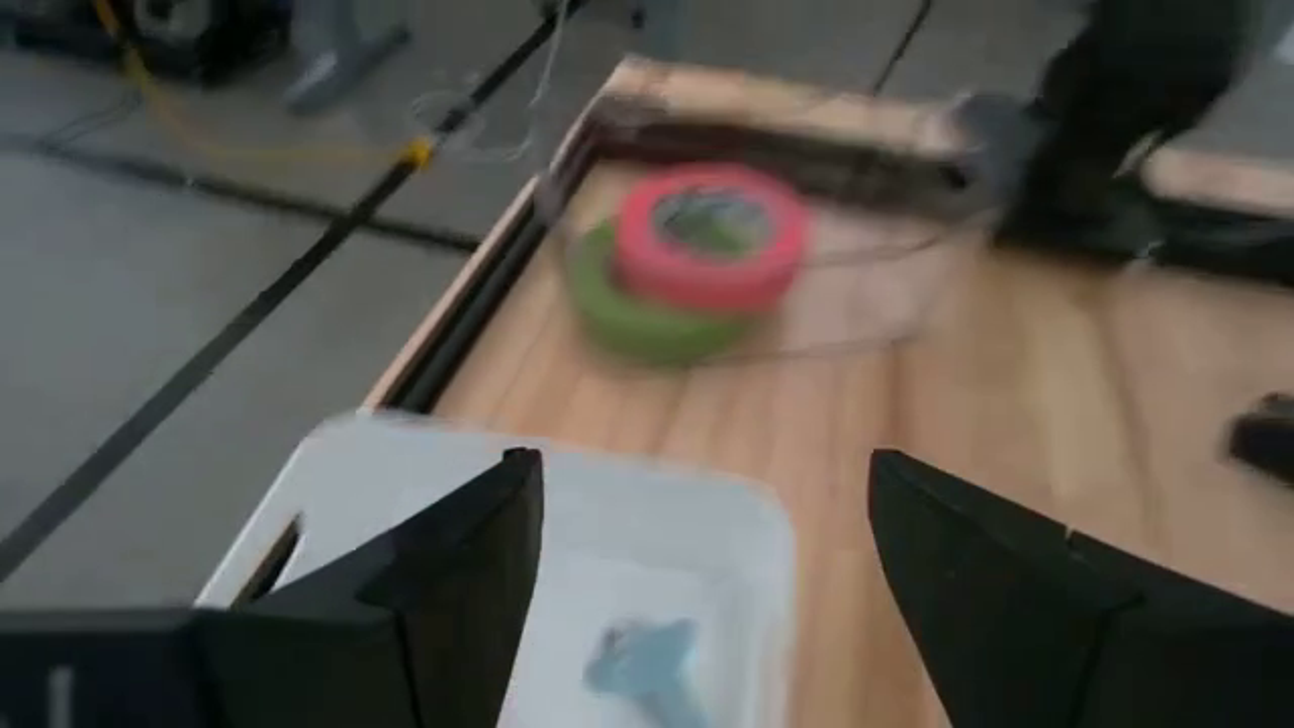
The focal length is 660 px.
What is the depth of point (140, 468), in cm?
129.9
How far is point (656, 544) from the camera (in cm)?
29.2
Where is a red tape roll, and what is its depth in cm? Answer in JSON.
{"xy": [690, 280], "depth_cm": 37.8}
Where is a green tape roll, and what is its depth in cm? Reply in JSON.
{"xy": [662, 334], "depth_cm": 38.4}
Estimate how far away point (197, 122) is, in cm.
217.4
